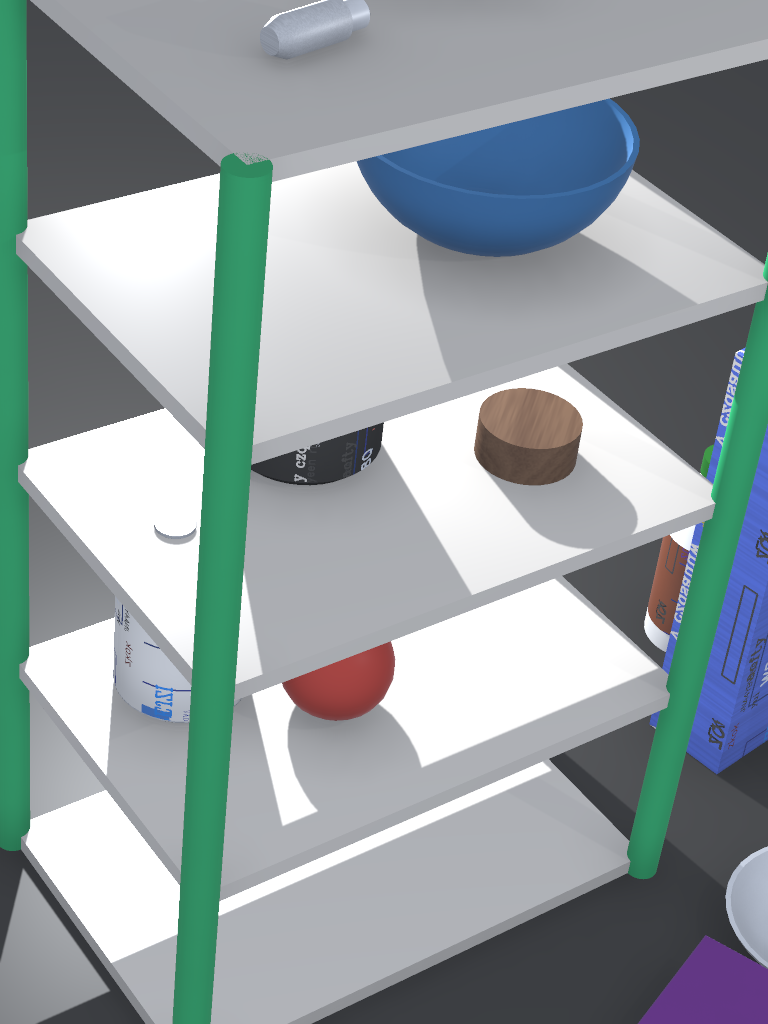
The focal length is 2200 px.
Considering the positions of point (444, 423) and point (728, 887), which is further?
point (728, 887)

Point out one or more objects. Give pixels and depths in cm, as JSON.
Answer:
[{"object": "coin", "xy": [175, 524], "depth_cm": 108.6}, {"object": "cylinder", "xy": [528, 436], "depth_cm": 113.6}]

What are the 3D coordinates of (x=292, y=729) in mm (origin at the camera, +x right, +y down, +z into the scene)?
(-49, 117, 1177)

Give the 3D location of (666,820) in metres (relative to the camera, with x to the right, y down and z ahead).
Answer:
(0.166, 0.181, 1.288)

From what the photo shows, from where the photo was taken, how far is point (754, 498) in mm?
1277

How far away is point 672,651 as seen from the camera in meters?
1.38

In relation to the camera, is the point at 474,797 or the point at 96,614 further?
the point at 96,614

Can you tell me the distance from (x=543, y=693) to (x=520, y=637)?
0.155ft

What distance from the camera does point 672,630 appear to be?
137.2cm

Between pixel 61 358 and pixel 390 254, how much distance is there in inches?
26.96

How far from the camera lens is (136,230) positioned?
1045 mm

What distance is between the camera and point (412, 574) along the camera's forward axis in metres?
1.08

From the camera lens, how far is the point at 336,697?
45.37 inches

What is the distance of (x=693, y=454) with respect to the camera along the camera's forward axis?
166.7 cm

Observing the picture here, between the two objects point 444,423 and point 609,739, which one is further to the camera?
point 609,739

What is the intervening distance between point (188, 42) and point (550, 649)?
472 mm

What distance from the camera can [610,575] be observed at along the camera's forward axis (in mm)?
1541

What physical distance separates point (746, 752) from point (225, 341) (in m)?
0.65
